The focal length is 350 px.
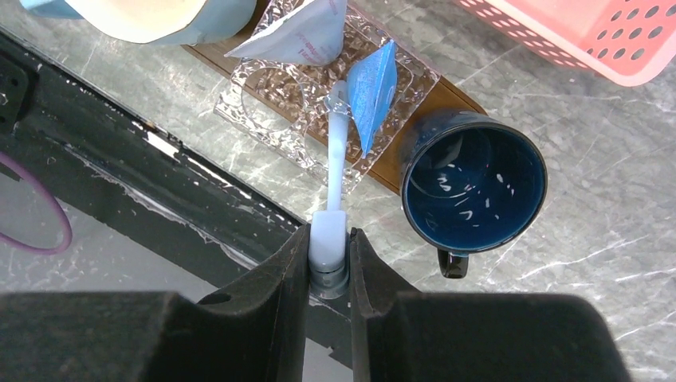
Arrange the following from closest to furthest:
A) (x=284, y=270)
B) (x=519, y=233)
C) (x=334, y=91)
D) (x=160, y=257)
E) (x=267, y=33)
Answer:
(x=284, y=270), (x=267, y=33), (x=334, y=91), (x=519, y=233), (x=160, y=257)

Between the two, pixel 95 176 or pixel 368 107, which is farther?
pixel 95 176

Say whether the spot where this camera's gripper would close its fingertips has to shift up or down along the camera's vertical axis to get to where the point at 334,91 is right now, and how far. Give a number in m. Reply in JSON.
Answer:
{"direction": "up", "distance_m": 0.076}

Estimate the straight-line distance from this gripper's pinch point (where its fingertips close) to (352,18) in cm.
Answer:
12.0

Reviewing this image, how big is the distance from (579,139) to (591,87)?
47mm

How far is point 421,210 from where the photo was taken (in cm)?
25.6

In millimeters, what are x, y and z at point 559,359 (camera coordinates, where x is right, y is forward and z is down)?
(19, 30, 15)

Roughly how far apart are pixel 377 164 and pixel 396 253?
0.11m

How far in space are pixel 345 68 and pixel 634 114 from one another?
279 mm

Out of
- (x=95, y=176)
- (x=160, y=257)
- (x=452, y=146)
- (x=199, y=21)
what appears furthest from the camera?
(x=160, y=257)

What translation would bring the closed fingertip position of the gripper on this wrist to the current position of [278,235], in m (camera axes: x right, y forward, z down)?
(-0.062, 0.210, 0.030)

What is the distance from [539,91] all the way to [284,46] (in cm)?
25.8

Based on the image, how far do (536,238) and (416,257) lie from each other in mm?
124

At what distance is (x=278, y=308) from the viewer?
0.226ft

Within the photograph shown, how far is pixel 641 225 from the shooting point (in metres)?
0.34

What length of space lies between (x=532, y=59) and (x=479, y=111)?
0.225ft

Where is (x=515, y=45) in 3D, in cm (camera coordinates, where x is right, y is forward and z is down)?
(14.4, 28.8, -12.1)

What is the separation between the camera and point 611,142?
1.033 feet

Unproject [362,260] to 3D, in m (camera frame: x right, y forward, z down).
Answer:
(0.005, 0.101, 0.021)

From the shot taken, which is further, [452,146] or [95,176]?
[95,176]

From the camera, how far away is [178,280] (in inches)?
14.95

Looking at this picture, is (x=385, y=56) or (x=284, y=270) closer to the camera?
(x=284, y=270)

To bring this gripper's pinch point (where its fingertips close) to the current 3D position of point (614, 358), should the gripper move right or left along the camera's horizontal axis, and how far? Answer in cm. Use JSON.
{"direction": "right", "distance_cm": 3.0}

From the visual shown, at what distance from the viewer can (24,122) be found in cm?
32.2

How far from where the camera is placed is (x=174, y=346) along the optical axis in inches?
1.29

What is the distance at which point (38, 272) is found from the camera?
382mm

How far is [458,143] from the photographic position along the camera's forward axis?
304 millimetres
